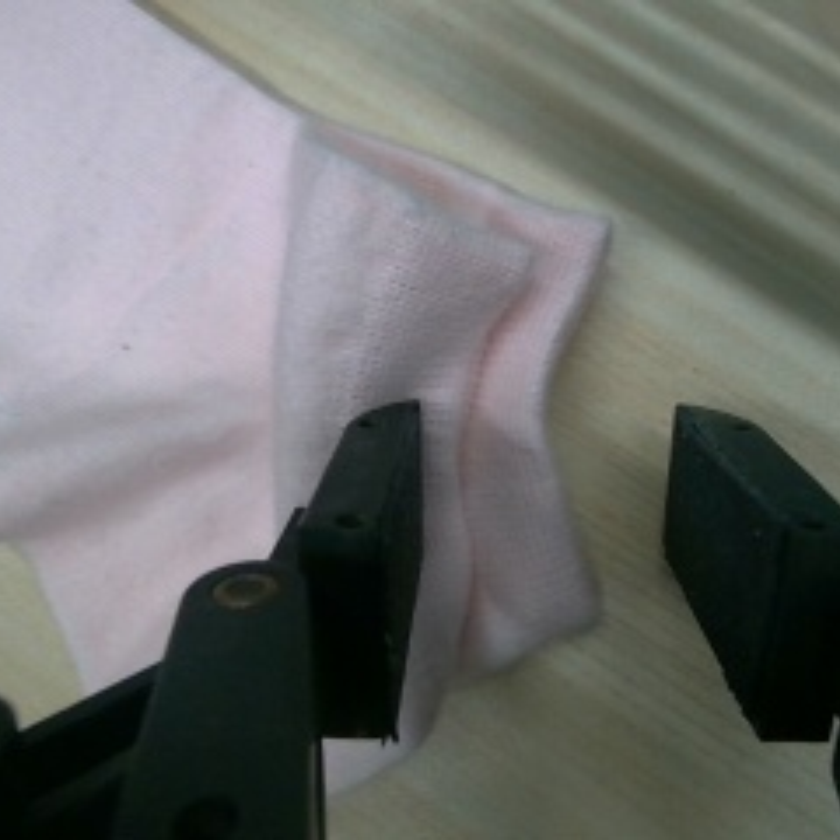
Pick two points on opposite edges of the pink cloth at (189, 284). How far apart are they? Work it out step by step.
Physical size ≈ 9.1 cm
Endpoints: (46, 594), (276, 99)
Size in pixels = √((276 − 46)² + (594 − 99)²) = 546 px
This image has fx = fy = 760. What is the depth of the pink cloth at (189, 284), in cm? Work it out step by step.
Distance from the camera = focal length × physical size / size in pixels = 760 × 9.1 / 546 = 12.7 cm
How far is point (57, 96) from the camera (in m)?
0.126
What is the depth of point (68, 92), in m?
0.126
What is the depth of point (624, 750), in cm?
11.7
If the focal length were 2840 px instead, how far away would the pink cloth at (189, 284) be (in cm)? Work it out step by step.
Distance from the camera = focal length × physical size / size in pixels = 2840 × 9.1 / 546 = 47.3 cm
